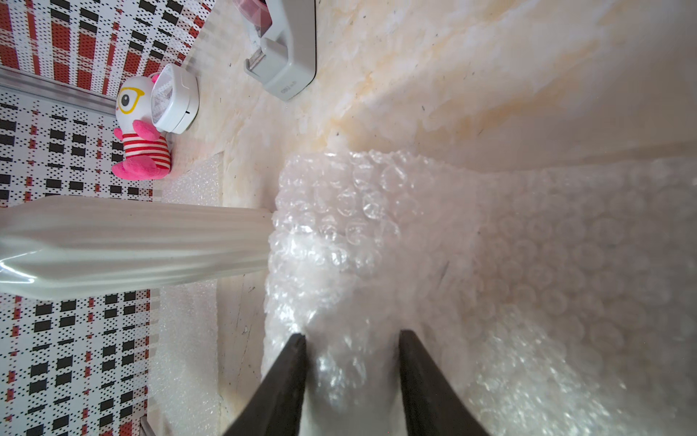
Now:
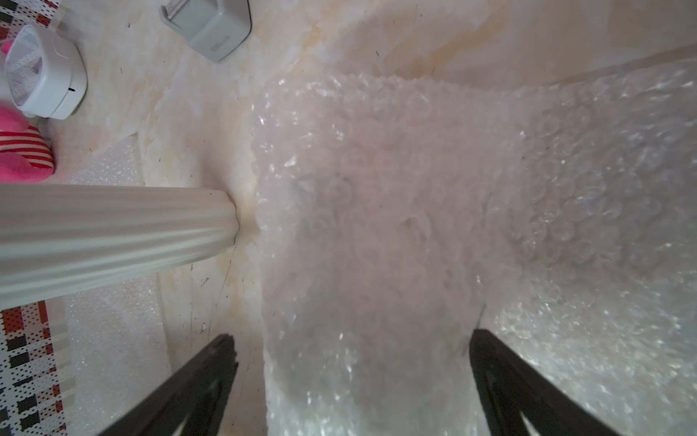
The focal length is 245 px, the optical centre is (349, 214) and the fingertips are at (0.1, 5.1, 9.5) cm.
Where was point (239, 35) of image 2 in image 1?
[305, 80]
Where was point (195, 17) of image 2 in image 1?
[270, 67]
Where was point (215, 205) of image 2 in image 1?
[265, 227]
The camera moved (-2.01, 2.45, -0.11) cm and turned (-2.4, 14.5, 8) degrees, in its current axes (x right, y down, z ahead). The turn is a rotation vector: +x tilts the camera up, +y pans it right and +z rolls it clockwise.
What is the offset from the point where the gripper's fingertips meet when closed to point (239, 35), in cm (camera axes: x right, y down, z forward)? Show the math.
Match in image 1: (305, 80)
Lens distortion: small
Corrected for the turn = (305, 80) rotated by (2.4, -14.5, -8) degrees = (212, 66)
Parallax in y = 66 - 35 = 31 px
Pixels from centre = 66 - 214 = -148 px
Depth = (focal length × move down - pixels from centre × move ahead) / parallax = (245 × 2.45 - (-148) × (-0.11)) / 31 = (600.25 - 16.28) / 31 = 583.97 / 31 = 18.8 cm
Right of the camera ≈ -8.5 cm
Down from the camera ≈ -12.9 cm
From the fingertips = (right, down, depth) - fingertips = (-8.5, -12.9, 18.8) - (0.1, 5.1, 9.5) = (-8.6, -18.0, 9.3) cm
Is that point where the fingertips would close? no
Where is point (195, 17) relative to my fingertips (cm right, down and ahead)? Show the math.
Match in image 1: (270, 67)
Lens distortion: small
Corrected for the turn = (270, 67) rotated by (2.4, -14.5, -8) degrees = (165, 50)
Parallax in y = 50 - 17 = 33 px
Pixels from centre = 50 - 214 = -164 px
Depth = (focal length × move down - pixels from centre × move ahead) / parallax = (245 × 2.45 - (-164) × (-0.11)) / 33 = (600.25 - 18.04) / 33 = 582.21 / 33 = 17.6 cm
Right of the camera ≈ -11.1 cm
Down from the camera ≈ -13.3 cm
From the fingertips = (right, down, depth) - fingertips = (-11.1, -13.3, 17.6) - (0.1, 5.1, 9.5) = (-11.2, -18.4, 8.1) cm
Is that point where the fingertips would close? no
